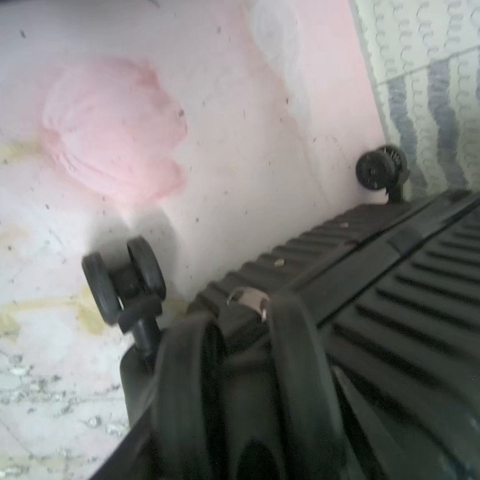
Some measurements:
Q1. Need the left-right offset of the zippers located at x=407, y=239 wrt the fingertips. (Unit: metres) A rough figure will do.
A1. Right by 0.11 m.

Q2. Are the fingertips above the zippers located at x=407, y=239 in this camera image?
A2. No.

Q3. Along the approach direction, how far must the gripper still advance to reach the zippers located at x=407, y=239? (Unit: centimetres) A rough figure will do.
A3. 12 cm.

